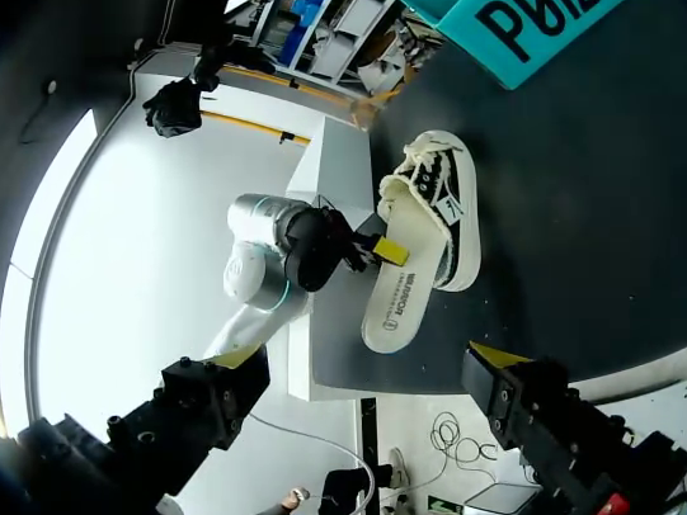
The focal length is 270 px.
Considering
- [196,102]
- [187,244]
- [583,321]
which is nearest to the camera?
[583,321]

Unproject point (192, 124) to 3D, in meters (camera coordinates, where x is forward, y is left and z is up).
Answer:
(1.235, 0.895, 0.755)

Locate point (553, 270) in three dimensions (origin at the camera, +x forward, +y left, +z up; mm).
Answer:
(213, -213, -15)

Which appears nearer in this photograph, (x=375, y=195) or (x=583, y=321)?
(x=583, y=321)

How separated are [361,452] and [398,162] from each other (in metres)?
1.885

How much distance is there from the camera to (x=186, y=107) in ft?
3.846

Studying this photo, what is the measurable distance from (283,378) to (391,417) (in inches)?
29.09

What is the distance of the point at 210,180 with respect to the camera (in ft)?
5.462

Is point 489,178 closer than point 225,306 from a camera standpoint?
Yes

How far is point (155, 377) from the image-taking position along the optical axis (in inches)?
47.71

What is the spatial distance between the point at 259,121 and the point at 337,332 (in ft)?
6.316

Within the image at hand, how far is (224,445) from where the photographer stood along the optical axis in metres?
0.071

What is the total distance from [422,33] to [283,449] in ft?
9.210

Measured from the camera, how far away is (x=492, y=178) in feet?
1.010

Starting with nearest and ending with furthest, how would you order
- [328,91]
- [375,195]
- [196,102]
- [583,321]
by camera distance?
[583,321] → [375,195] → [196,102] → [328,91]

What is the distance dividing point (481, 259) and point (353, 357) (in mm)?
370

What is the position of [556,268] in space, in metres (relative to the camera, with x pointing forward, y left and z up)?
(0.209, -0.215, -0.012)

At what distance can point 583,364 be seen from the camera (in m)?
0.158

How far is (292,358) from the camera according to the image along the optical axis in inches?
57.71

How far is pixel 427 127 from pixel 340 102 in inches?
79.86

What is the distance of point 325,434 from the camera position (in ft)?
5.001

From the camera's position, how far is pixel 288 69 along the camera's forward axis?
77.98 inches

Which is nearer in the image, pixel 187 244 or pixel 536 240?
pixel 536 240
